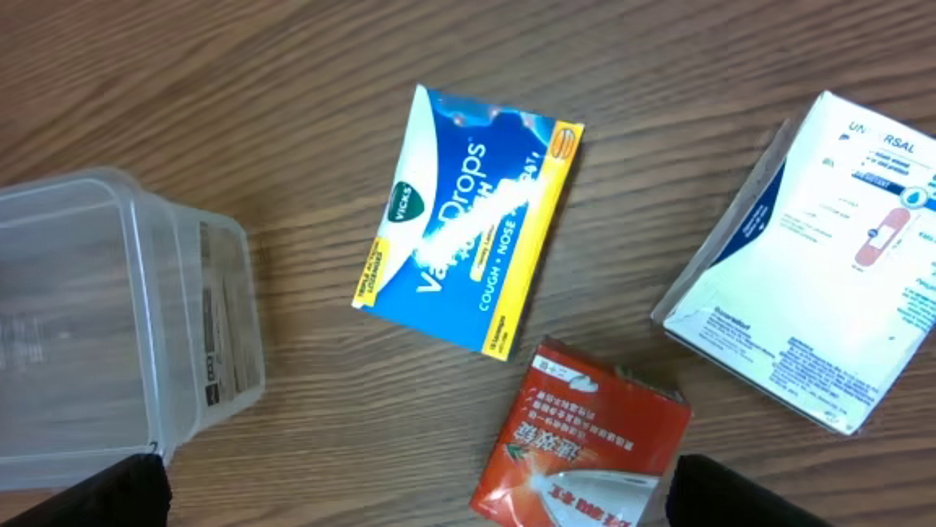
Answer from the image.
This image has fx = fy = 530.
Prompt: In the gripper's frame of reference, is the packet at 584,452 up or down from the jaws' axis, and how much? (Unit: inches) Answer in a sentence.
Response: The up/down offset of the packet at 584,452 from the tool axis, in the gripper's frame, is 3.6 in down.

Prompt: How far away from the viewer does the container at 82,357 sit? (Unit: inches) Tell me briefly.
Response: Looks like 13.8 in.

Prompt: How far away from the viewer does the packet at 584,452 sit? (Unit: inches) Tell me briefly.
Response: Looks like 9.2 in.

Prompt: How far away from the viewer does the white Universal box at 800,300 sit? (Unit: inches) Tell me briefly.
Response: Looks like 8.0 in.

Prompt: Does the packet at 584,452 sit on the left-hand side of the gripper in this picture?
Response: No

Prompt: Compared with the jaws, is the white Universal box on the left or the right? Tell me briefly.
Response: Right!

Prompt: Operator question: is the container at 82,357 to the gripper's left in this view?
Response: Yes

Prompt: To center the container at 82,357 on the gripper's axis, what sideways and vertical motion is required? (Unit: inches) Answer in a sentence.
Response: Move 8.7 in to the left and 4.5 in down.

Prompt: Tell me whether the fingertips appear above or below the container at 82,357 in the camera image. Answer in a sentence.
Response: In the camera image, the fingertips are below the container at 82,357.

